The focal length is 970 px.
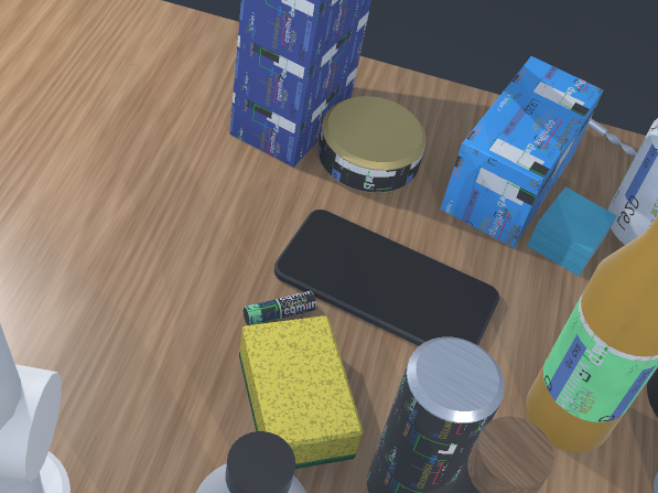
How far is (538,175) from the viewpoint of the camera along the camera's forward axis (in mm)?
709

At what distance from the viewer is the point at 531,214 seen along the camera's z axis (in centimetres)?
76.0

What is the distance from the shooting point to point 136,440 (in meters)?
0.612

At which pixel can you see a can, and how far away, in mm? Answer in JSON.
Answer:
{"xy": [433, 421], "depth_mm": 506}

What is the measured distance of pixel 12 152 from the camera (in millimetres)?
753

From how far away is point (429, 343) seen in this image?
52.6 centimetres

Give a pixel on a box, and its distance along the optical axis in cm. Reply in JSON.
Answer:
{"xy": [301, 33], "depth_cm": 68.8}

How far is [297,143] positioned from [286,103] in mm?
38

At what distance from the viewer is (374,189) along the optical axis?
0.770 metres

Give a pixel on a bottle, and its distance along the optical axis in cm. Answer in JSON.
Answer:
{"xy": [629, 315], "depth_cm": 54.5}

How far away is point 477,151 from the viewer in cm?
71.9

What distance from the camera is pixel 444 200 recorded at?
76.8cm

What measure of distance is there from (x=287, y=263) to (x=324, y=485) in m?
0.172

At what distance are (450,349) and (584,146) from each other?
1.286ft

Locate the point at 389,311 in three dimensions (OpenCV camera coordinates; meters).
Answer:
(0.043, 0.046, 0.694)

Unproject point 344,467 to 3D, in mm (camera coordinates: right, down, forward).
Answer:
(10, 140, 620)
